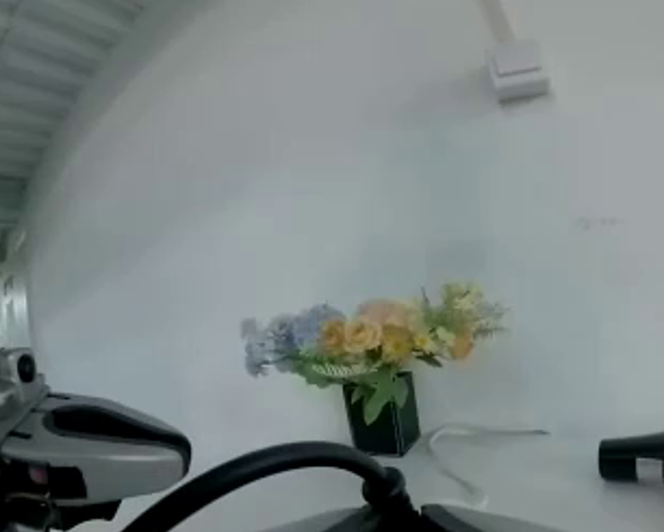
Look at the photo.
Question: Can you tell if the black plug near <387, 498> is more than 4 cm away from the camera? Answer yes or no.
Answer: Yes

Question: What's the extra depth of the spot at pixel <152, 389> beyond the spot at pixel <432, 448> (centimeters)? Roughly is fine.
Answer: 58 cm.

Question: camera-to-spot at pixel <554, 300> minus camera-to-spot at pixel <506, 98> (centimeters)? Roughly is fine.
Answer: Roughly -7 cm.

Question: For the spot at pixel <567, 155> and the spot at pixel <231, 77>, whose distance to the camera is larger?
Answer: The spot at pixel <231, 77> is further away.

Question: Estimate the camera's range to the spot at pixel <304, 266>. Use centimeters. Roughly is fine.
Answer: 68 cm, roughly.

